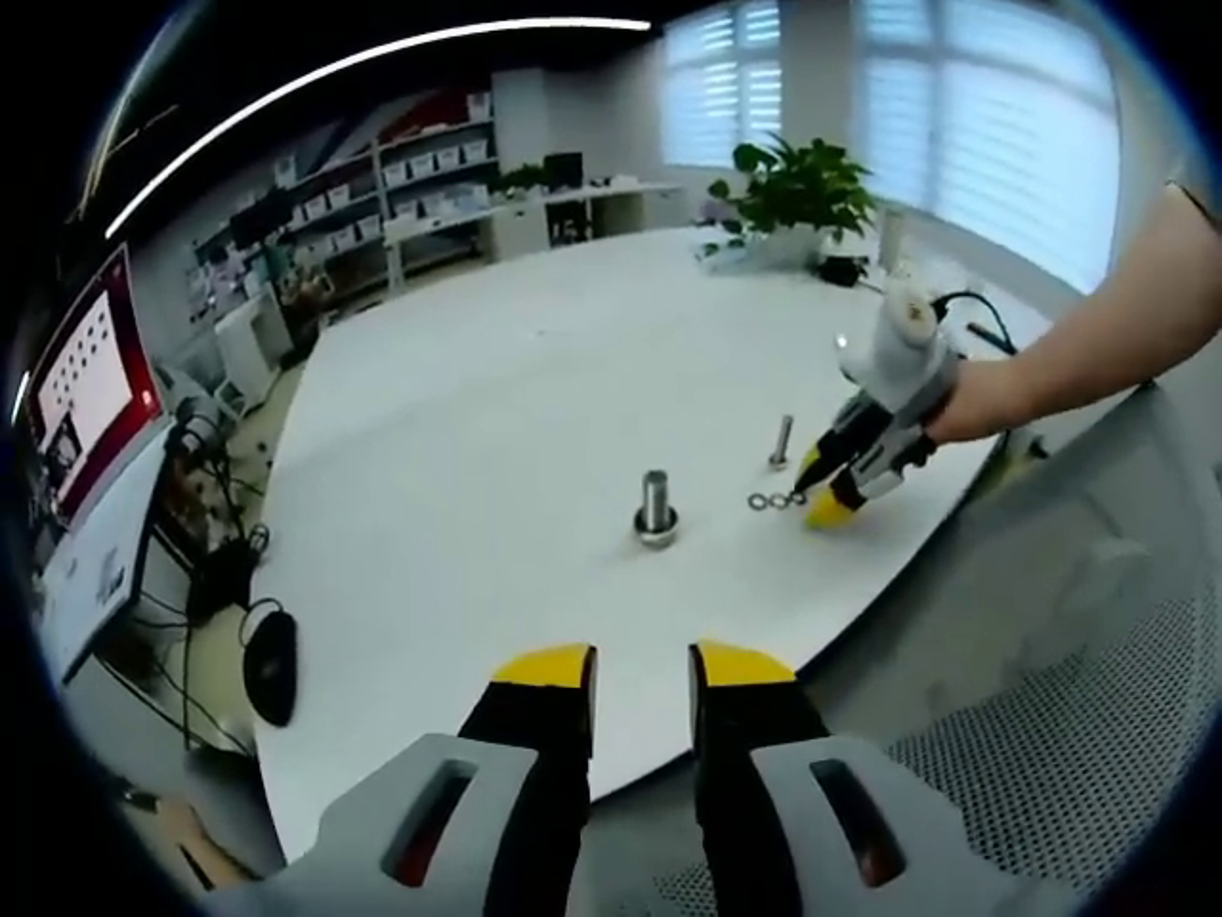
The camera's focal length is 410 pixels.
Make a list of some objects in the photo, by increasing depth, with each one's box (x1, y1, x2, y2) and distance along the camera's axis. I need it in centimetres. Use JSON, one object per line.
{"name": "white desk", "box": [256, 229, 993, 860], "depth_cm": 39.9}
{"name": "green potted plant", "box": [703, 134, 876, 267], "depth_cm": 71.0}
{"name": "computer monitor", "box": [542, 153, 584, 191], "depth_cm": 291.0}
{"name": "white storage bin", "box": [382, 160, 407, 187], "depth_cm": 320.1}
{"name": "white storage bin", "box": [411, 153, 437, 178], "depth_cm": 330.4}
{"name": "white storage bin", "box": [357, 214, 382, 241], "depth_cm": 344.1}
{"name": "white storage bin", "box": [462, 139, 489, 164], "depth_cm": 347.7}

